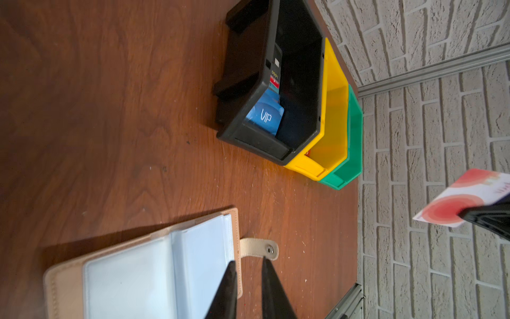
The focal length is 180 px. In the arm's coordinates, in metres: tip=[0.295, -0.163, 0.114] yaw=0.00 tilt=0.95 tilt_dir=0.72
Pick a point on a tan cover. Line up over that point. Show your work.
Tan cover: at (62, 279)
Where the gripper would land: (168, 235)
Offset right in the image ≈ -0.066 m
Offset up in the image ≈ -0.015 m
Image right, in the arm's axes = (cos(yaw), sin(yaw)) = (cos(0.00), sin(0.00)) = (1.000, 0.000)
Image up, in the arm's axes = (-sin(yaw), cos(yaw)) = (0.000, 1.000)
Move = offset right · image right + offset up · image up = -0.066 · (1.000, 0.000) + (-0.015) · (0.000, 1.000) = (-0.066, -0.015) m
Target = tip + move = (0.295, -0.163) + (-0.066, -0.015) = (0.229, -0.178) m
Length of the move = √((-0.066)² + (-0.015)²) = 0.068 m
Lined up already (within 0.02 m)? 0.068 ≥ 0.02, so no
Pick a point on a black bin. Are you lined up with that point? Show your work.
Black bin: at (301, 41)
Where the gripper would land: (168, 235)
Offset right in the image ≈ 0.158 m
Offset up in the image ≈ 0.237 m
Image right, in the arm's axes = (cos(yaw), sin(yaw)) = (cos(0.00), sin(0.00)) = (1.000, 0.000)
Image up, in the arm's axes = (-sin(yaw), cos(yaw)) = (0.000, 1.000)
Move = offset right · image right + offset up · image up = 0.158 · (1.000, 0.000) + 0.237 · (0.000, 1.000) = (0.158, 0.237) m
Target = tip + move = (0.295, -0.163) + (0.158, 0.237) = (0.453, 0.074) m
Length of the move = √(0.158² + 0.237²) = 0.285 m
Lined up (within 0.02 m)? 0.285 ≥ 0.02, so no
